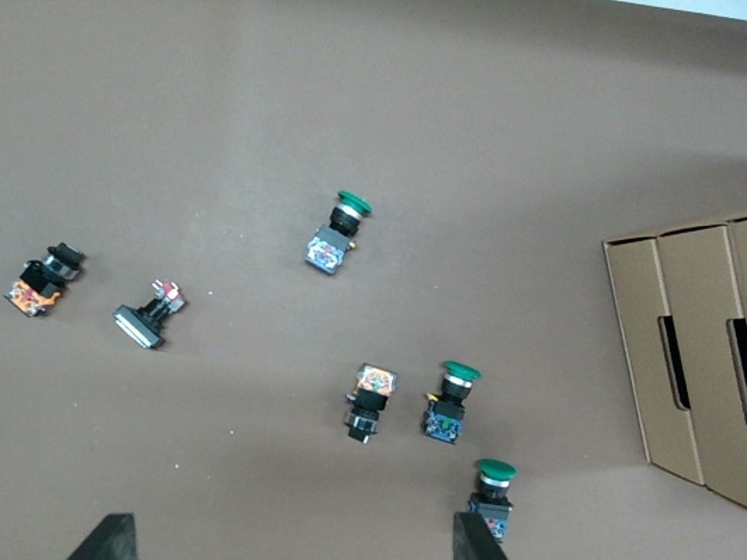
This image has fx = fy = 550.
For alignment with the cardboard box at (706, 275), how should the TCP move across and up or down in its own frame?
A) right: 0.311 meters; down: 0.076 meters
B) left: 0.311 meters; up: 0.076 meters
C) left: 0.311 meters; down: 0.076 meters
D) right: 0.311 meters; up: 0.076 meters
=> D) right: 0.311 meters; up: 0.076 meters
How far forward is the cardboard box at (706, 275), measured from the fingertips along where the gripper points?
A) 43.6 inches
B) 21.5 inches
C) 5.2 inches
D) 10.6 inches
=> D) 10.6 inches
